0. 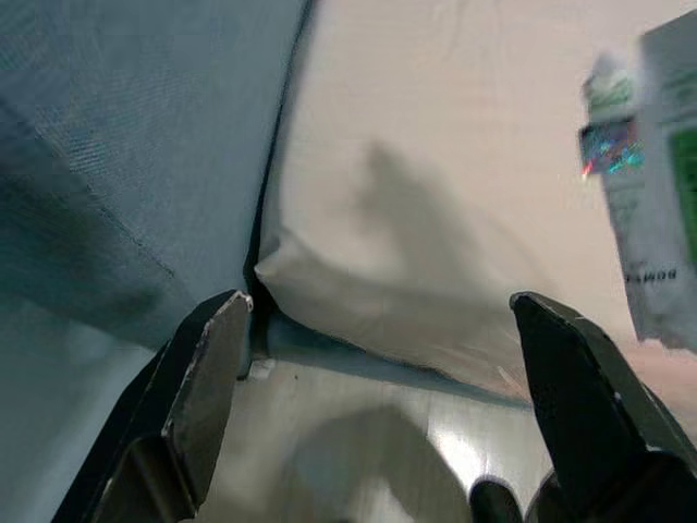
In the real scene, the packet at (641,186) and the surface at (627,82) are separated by 4 centimetres, point to point.
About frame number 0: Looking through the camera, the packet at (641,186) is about 18 centimetres away.
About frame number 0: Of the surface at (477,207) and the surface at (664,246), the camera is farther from the surface at (477,207).
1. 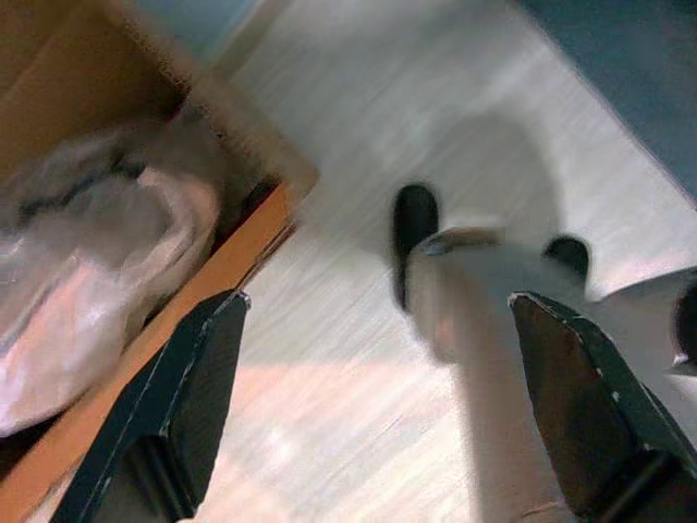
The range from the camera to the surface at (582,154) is 61 centimetres.
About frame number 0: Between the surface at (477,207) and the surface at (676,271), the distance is 18 centimetres.
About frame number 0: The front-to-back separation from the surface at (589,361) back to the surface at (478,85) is 32 centimetres.
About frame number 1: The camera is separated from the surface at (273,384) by 69 centimetres.
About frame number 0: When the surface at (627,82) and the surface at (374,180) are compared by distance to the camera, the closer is the surface at (627,82).
